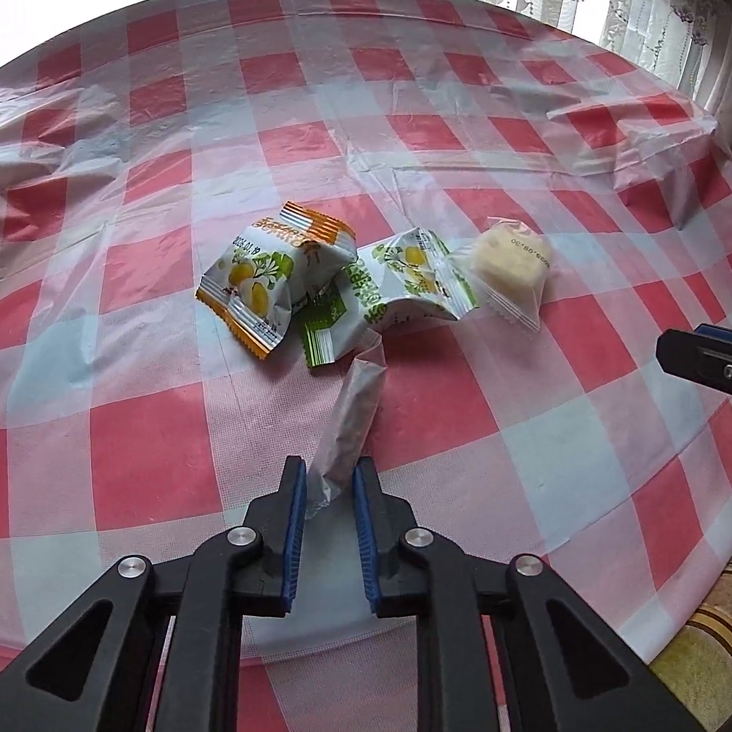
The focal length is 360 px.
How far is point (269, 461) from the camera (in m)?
0.13
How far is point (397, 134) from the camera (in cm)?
24.9
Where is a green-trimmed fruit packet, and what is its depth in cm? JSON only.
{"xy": [392, 291], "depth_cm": 13.9}
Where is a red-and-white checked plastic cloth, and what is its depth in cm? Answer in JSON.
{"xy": [145, 438], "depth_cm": 13.3}
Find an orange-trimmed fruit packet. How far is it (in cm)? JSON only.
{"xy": [274, 277], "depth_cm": 13.9}
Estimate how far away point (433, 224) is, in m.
0.20
